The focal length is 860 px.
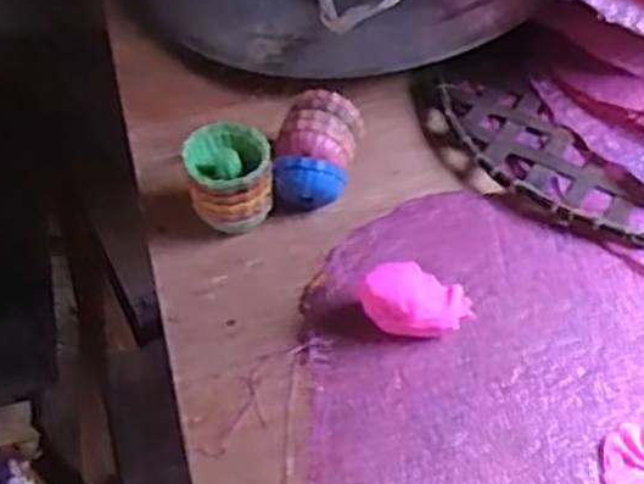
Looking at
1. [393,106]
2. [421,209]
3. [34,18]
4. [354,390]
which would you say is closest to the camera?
[354,390]

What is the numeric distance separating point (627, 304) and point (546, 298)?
0.199ft

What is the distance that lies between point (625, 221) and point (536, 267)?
8.1cm

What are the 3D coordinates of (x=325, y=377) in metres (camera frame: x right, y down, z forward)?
(0.003, 0.096, 0.609)

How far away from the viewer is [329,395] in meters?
0.597

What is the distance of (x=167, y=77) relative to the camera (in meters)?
0.813

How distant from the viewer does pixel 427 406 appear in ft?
1.911

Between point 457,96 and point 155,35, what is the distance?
0.311m

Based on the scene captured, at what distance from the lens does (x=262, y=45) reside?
0.779 m

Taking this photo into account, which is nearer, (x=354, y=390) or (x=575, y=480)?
(x=575, y=480)

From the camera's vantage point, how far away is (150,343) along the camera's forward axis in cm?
180.3

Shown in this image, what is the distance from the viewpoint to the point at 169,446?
1618 mm

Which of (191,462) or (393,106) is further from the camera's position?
(393,106)

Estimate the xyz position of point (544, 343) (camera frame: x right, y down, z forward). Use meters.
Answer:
(0.162, 0.073, 0.608)

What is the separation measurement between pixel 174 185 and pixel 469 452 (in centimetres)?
35.5

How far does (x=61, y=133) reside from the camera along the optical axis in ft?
4.169

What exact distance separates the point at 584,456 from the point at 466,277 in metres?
0.166

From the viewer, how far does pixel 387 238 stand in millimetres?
686

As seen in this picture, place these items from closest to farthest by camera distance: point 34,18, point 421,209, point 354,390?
1. point 354,390
2. point 421,209
3. point 34,18

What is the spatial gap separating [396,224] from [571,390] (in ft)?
0.650

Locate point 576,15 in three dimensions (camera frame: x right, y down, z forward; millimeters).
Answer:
(224, -199, 750)

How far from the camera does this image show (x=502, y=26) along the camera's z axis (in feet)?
2.530
